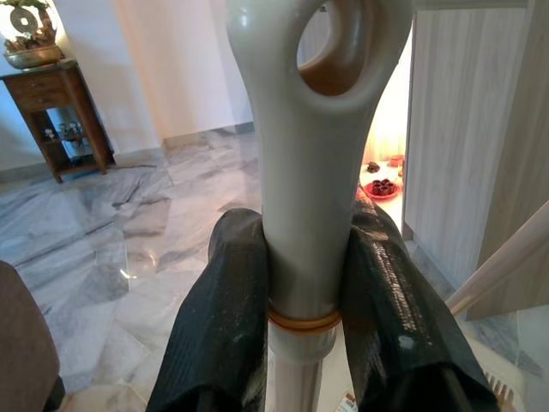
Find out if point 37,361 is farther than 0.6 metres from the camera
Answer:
yep
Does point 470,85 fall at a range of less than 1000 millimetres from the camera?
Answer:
yep
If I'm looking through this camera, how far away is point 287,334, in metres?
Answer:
Approximately 0.093 metres.
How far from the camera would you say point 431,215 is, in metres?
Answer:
Roughly 1.058 metres from the viewpoint.
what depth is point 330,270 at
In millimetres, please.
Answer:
82 millimetres, roughly.
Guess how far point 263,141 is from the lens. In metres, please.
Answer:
Somewhere near 0.068 metres.
